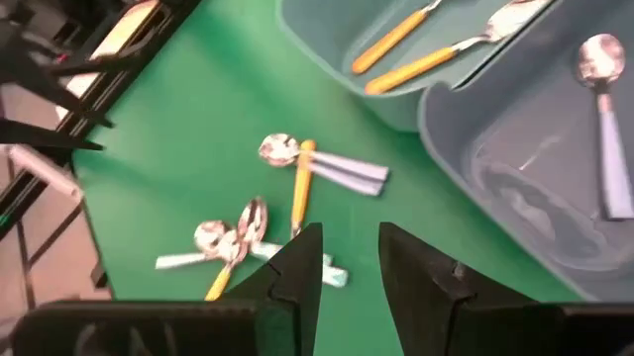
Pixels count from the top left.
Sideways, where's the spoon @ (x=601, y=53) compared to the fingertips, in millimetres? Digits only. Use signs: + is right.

221

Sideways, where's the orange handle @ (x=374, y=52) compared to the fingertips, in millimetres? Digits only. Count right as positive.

51

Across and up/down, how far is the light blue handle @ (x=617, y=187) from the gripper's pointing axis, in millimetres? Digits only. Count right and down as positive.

(215, 33)

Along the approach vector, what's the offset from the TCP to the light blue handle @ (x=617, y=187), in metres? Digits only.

0.129

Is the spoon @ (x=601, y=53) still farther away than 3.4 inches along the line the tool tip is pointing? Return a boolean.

true

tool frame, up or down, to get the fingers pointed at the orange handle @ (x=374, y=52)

up

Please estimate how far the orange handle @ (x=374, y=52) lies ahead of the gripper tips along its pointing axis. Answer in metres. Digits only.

0.296

